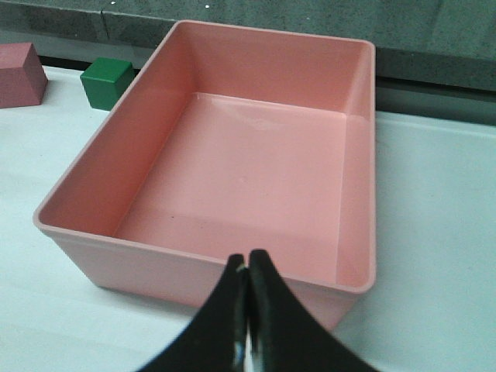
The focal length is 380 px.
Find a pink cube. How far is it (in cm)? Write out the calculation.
Pixel: (23, 77)
Opposite edges: (23, 43), (23, 105)
Apparent span = 105 − 43 = 62 px
Real span ≈ 8.1 cm
Depth = focal length × real span / apparent span = 380 × 8.1 / 62 = 49.6 cm
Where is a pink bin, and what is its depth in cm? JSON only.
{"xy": [235, 147], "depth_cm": 46.6}
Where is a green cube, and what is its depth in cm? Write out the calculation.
Pixel: (109, 77)
Opposite edges: (89, 101), (120, 60)
Apparent span = √((120 − 89)² + (101 − 60)²) = 51 px
Real span ≈ 6.8 cm
Depth = focal length × real span / apparent span = 380 × 6.8 / 51 = 50.7 cm
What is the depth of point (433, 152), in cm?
47.1
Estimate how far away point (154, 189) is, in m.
0.417
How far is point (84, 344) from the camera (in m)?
0.309
